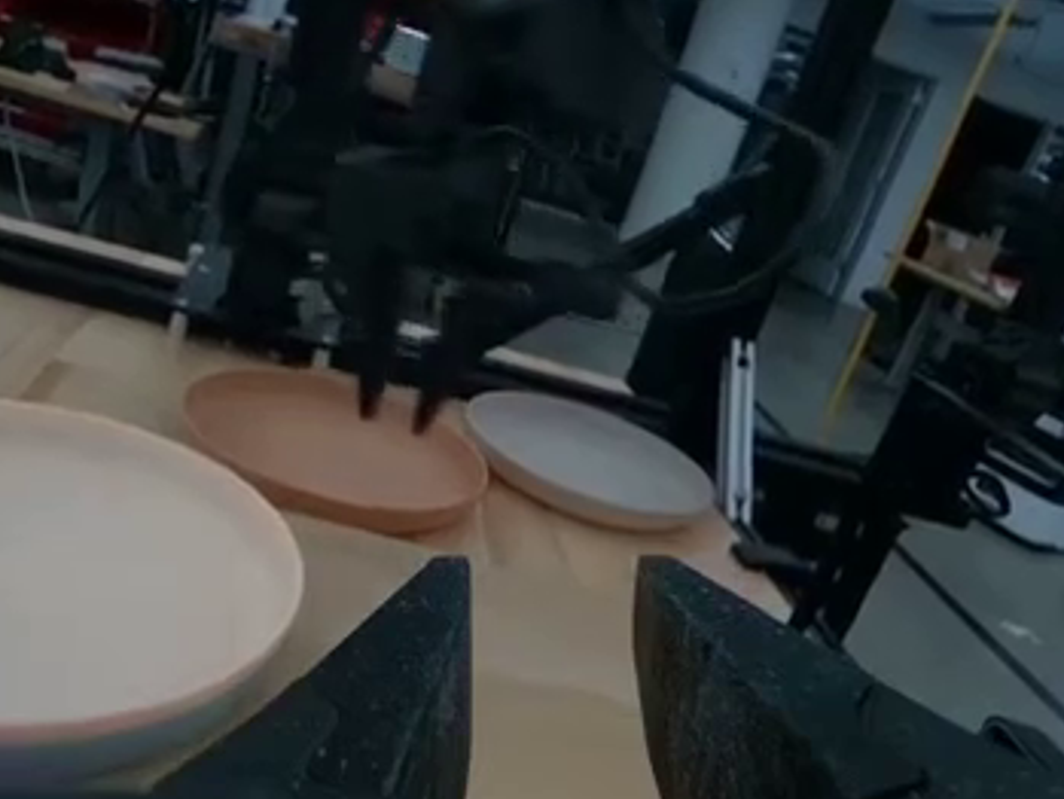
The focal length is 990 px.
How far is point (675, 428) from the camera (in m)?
0.856
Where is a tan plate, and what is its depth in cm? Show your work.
Location: (342, 465)
Edge pixels: (186, 405), (482, 492)
Size in the image = sqrt((482 - 186)**2 + (492 - 405)**2) = 309 px
Real size ~ 19.0 cm
Distance = focal length * real size / size in the image = 990 * 19.0 / 309 = 60.9 cm
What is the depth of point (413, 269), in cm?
46.9
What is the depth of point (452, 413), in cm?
77.4
